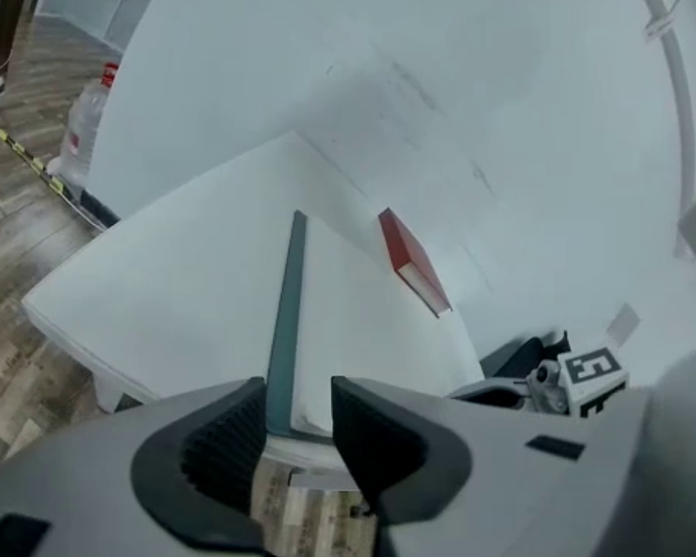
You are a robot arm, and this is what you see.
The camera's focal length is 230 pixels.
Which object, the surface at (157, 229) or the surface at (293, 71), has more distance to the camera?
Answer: the surface at (293, 71)
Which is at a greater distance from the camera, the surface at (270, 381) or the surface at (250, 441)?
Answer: the surface at (270, 381)
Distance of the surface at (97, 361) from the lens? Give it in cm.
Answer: 5.2 cm
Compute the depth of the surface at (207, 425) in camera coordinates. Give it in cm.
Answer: 6.0 cm
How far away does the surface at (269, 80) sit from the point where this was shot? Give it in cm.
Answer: 41.3 cm
